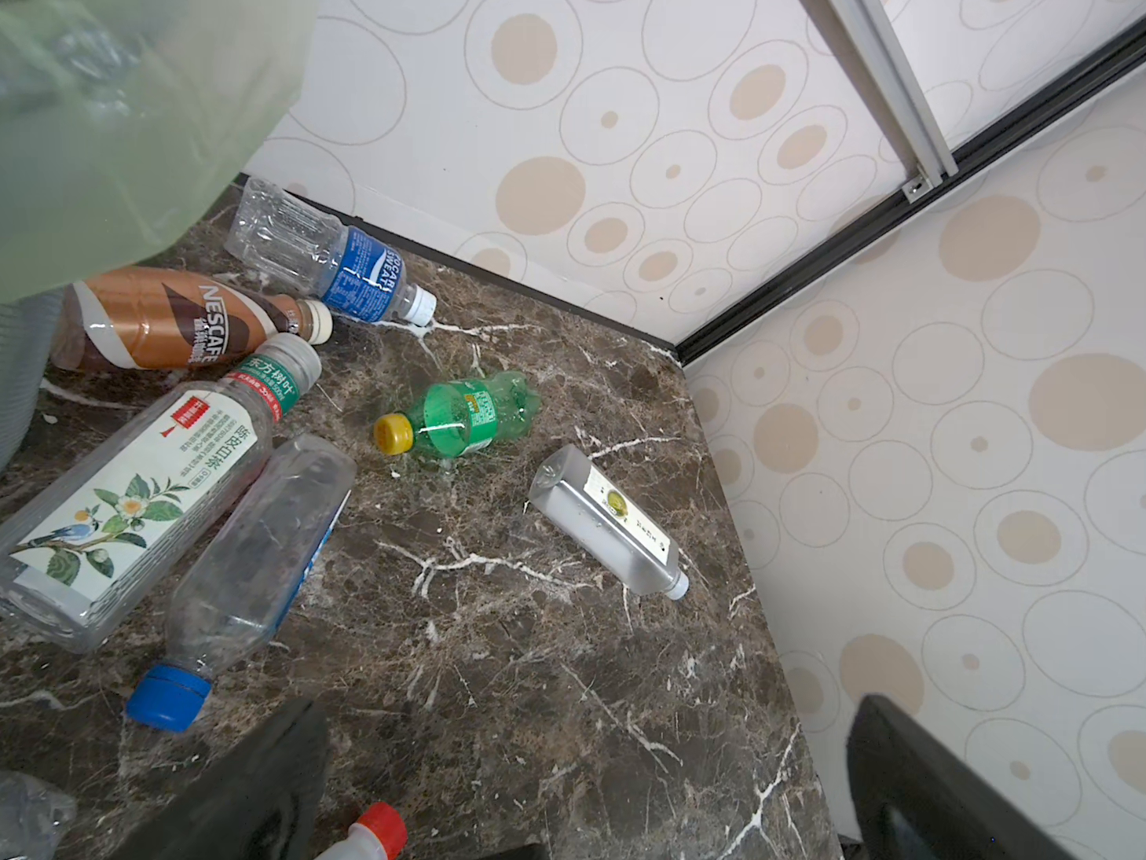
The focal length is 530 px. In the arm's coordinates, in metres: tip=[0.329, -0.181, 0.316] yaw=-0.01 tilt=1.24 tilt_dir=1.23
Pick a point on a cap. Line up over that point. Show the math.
Cap: at (169, 697)
Spot straight below the gripper: (171, 815)
Error right in the picture ≈ -0.026 m
Error up in the picture ≈ 0.042 m
Picture right, in the arm's axes = (cos(yaw), sin(yaw)) = (cos(-0.01), sin(-0.01)) = (1.000, -0.010)
Picture up, in the arm's axes = (-sin(yaw), cos(yaw)) = (0.010, 1.000)
Move = error right · picture right + error up · picture up = -0.026 · (1.000, -0.010) + 0.042 · (0.010, 1.000) = (-0.026, 0.042) m
New position = tip + move = (0.329, -0.181) + (-0.026, 0.042) = (0.303, -0.139) m
Distance to move = √((-0.026)² + 0.042²) = 0.049 m
Lined up to begin with (within 0.02 m)? 0.049 ≥ 0.02, so no
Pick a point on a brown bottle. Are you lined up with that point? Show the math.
Brown bottle: at (143, 317)
Spot straight below the gripper: (171, 815)
Error right in the picture ≈ -0.111 m
Error up in the picture ≈ 0.215 m
Picture right, in the arm's axes = (cos(yaw), sin(yaw)) = (cos(-0.01), sin(-0.01)) = (1.000, -0.010)
Picture up, in the arm's axes = (-sin(yaw), cos(yaw)) = (0.010, 1.000)
Move = error right · picture right + error up · picture up = -0.111 · (1.000, -0.010) + 0.215 · (0.010, 1.000) = (-0.109, 0.216) m
New position = tip + move = (0.329, -0.181) + (-0.109, 0.216) = (0.220, 0.035) m
Distance to move = √((-0.109)² + 0.216²) = 0.242 m
Lined up (within 0.02 m)? 0.242 ≥ 0.02, so no
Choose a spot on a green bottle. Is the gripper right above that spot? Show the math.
Green bottle: at (467, 413)
Spot straight below the gripper: (171, 815)
Error right in the picture ≈ 0.098 m
Error up in the picture ≈ 0.260 m
Picture right, in the arm's axes = (cos(yaw), sin(yaw)) = (cos(-0.01), sin(-0.01)) = (1.000, -0.010)
Picture up, in the arm's axes = (-sin(yaw), cos(yaw)) = (0.010, 1.000)
Move = error right · picture right + error up · picture up = 0.098 · (1.000, -0.010) + 0.260 · (0.010, 1.000) = (0.101, 0.259) m
New position = tip + move = (0.329, -0.181) + (0.101, 0.259) = (0.430, 0.078) m
Distance to move = √(0.101² + 0.259²) = 0.278 m
Lined up (within 0.02 m)? 0.278 ≥ 0.02, so no
